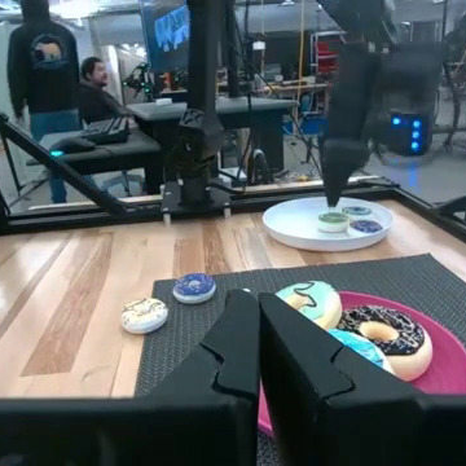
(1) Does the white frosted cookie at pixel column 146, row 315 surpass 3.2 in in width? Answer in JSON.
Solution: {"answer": false}
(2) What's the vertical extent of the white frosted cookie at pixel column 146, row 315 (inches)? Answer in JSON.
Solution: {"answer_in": 0.7}
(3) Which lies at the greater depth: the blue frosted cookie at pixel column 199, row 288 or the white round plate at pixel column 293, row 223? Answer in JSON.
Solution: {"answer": "white round plate"}
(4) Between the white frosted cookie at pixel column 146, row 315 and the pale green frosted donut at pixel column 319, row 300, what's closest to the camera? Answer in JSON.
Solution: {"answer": "pale green frosted donut"}
